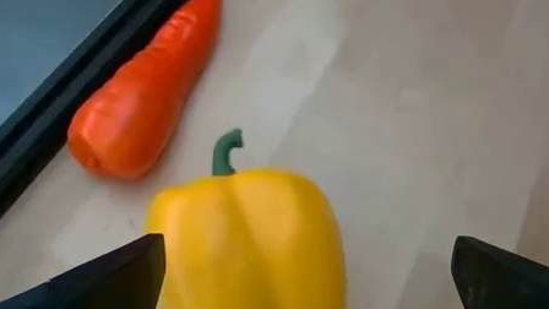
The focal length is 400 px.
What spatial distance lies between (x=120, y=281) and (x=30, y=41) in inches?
8.30

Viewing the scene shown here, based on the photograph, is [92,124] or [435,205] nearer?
[92,124]

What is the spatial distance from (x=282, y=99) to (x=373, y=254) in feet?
0.329

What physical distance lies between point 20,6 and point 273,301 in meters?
0.235

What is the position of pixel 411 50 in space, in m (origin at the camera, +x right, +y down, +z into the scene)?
(0.087, -0.066, 0.258)

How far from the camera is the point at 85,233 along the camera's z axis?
0.623ft

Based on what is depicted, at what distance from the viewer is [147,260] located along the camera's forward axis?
0.091 meters

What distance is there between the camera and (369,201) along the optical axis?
0.210 meters

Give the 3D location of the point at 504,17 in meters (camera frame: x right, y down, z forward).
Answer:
(0.159, -0.094, 0.279)

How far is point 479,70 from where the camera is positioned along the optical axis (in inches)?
10.10

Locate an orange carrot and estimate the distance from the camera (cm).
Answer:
[145,95], 19.2 cm

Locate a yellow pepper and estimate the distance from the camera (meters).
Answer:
[248,266], 0.130 meters

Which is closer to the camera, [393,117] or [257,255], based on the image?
[257,255]

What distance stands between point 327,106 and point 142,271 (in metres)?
0.167

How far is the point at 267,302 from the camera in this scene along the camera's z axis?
130 millimetres

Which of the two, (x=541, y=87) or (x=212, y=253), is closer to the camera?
(x=212, y=253)

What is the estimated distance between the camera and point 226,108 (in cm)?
22.8

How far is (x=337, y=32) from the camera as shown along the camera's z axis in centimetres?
26.0

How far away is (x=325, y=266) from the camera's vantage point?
0.137 m
